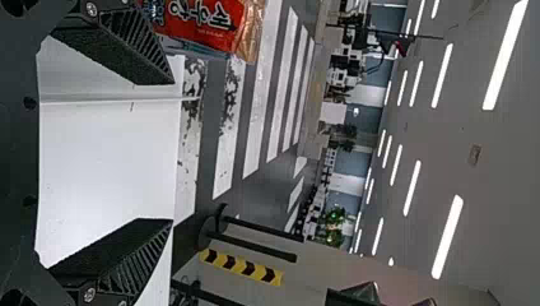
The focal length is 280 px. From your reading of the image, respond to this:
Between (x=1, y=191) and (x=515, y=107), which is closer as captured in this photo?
(x=1, y=191)

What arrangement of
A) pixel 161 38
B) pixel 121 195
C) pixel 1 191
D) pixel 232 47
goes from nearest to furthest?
pixel 1 191 → pixel 161 38 → pixel 232 47 → pixel 121 195

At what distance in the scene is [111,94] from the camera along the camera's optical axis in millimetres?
421

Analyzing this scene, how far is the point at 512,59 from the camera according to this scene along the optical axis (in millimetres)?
3089

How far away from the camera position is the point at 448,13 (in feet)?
19.462

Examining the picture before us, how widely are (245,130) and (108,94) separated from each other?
267.1 cm

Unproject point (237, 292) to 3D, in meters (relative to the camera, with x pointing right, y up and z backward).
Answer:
(-0.299, -1.296, -2.526)

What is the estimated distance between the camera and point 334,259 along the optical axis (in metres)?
2.814

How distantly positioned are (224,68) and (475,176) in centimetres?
325.2

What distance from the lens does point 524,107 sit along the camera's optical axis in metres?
2.697

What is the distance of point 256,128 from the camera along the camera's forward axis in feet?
11.302

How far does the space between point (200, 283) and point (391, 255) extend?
5294mm

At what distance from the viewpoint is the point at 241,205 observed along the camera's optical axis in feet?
11.432

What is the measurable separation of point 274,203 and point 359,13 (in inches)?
244.94

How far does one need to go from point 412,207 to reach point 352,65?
522.1 centimetres

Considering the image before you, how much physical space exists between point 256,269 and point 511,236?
232.7 centimetres

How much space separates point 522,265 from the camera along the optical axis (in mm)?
2284

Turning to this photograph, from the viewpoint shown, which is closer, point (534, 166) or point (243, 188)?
point (534, 166)

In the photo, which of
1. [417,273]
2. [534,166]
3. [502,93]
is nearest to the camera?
[534,166]

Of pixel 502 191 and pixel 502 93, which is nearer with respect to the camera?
pixel 502 191

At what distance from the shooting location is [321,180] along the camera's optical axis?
1429.2 cm

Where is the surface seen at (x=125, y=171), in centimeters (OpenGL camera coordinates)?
(-24.9, -3.4, -47.4)

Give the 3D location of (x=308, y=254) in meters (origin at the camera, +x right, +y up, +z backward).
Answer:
(0.397, -1.055, -2.831)
